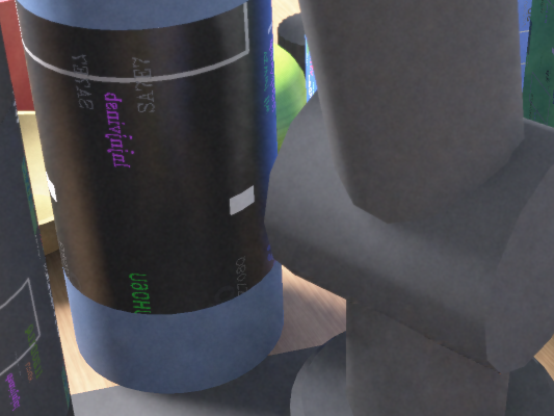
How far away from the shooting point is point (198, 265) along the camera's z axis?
1.326ft

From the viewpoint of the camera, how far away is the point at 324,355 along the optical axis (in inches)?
15.74

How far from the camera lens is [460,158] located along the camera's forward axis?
0.288 m

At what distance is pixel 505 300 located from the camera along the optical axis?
0.302m

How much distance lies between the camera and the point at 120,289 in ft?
1.347

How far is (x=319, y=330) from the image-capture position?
1.526 ft

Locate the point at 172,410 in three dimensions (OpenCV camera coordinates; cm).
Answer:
(-4.0, 7.8, 42.9)

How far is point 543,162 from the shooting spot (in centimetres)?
29.6

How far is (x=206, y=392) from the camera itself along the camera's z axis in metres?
0.436

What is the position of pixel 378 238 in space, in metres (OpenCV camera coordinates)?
(0.029, 0.009, 0.311)

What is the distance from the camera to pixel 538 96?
19.09 inches
